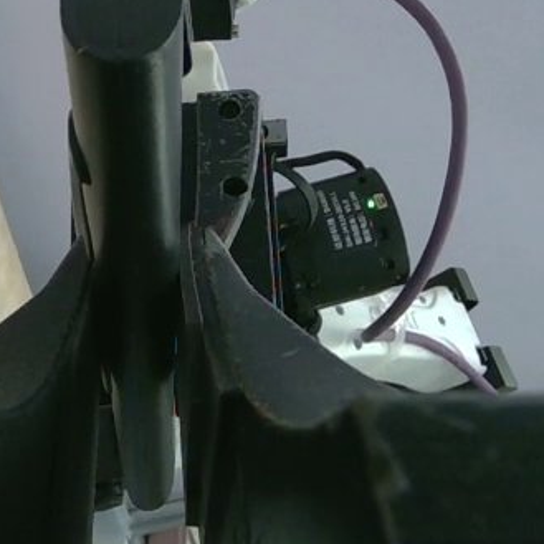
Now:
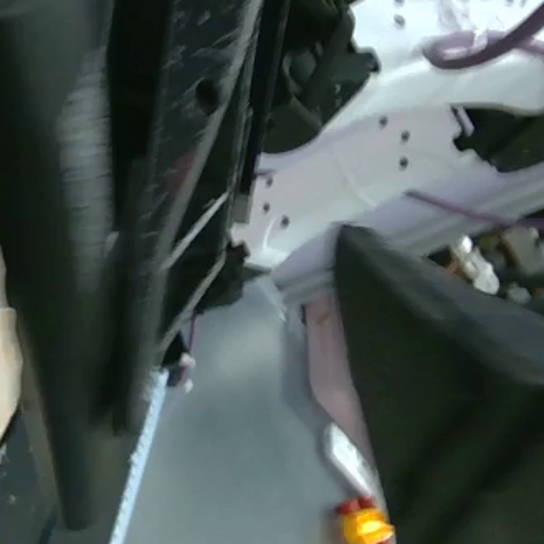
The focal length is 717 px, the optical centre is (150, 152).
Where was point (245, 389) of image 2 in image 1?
out of view
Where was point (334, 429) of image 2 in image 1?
out of view
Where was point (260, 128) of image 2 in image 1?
moved
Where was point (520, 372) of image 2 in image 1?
on the gripper
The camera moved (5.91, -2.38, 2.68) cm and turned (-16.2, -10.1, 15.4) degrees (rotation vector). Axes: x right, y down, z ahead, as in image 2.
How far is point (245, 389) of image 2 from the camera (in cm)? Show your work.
Match in image 1: out of view, so can't triangulate
Depth: about 80.5 cm
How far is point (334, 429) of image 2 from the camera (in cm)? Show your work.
Match in image 1: out of view, so can't triangulate
Depth: about 92.7 cm
